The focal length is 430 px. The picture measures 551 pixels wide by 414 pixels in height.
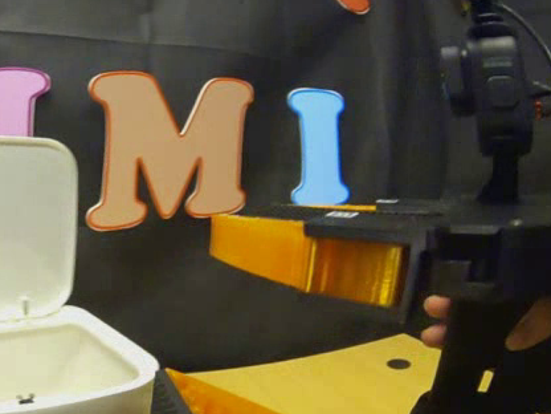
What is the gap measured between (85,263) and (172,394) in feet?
2.01

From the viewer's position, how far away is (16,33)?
1.795ft

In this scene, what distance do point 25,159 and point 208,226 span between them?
49.0 centimetres

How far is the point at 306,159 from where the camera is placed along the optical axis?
880 millimetres

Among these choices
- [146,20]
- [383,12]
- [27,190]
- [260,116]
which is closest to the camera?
[27,190]

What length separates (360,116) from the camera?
94.5 centimetres

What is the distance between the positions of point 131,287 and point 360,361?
20.73 inches

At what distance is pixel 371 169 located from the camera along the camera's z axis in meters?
0.95

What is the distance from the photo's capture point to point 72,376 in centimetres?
35.9

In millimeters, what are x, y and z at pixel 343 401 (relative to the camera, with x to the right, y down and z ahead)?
(165, 371, 675)

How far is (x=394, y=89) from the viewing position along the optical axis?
946mm

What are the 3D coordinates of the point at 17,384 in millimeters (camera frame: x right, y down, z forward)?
(-227, 209, 324)

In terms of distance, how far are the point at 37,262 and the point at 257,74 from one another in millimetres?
619

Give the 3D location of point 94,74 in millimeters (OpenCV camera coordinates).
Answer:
(-291, -256, 626)

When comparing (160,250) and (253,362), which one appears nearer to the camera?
(160,250)

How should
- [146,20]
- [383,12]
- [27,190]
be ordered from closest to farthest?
[27,190] → [146,20] → [383,12]

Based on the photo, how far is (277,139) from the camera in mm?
846

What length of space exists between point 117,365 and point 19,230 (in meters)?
0.16

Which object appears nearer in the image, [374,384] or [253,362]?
[374,384]

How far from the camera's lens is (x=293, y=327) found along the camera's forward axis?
92.6cm

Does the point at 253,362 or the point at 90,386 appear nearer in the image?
the point at 90,386

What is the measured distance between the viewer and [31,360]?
330 mm

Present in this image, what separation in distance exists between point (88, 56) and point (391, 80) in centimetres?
68.7
